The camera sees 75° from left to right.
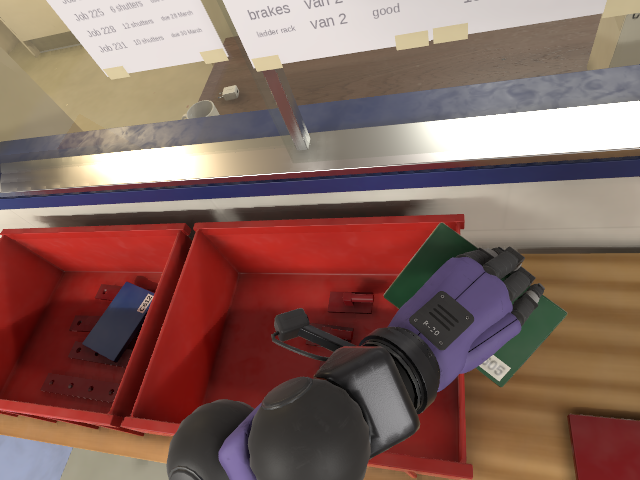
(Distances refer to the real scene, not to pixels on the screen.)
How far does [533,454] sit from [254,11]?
0.66m

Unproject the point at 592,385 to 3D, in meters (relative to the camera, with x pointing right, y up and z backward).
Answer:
(0.386, -0.206, -0.593)

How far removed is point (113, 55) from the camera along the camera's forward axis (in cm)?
58.0

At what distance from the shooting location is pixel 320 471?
227 millimetres

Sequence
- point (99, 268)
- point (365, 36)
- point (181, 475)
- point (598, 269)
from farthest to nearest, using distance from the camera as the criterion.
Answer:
point (99, 268) → point (598, 269) → point (365, 36) → point (181, 475)

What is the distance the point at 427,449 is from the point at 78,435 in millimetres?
622

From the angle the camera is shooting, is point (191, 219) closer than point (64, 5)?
No

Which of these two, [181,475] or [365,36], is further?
[365,36]

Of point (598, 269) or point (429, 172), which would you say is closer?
point (429, 172)

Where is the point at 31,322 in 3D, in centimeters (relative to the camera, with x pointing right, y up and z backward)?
(-63.4, -18.1, -92.0)

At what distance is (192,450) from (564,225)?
64.4 centimetres

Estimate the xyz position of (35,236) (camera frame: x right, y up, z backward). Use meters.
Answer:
(-0.579, 0.007, -0.852)

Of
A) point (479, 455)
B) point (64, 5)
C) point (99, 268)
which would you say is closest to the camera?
point (64, 5)

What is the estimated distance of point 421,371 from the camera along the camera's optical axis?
283 mm

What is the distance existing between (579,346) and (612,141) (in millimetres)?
299

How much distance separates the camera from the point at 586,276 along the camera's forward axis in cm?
67.5

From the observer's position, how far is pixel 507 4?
409 mm

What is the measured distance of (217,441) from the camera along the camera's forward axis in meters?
0.27

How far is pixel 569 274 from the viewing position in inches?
26.93

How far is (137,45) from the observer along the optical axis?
1.836 feet

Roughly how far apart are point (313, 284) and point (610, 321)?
18.94 inches

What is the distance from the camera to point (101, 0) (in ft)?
1.68

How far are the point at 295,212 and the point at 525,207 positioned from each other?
0.38 metres
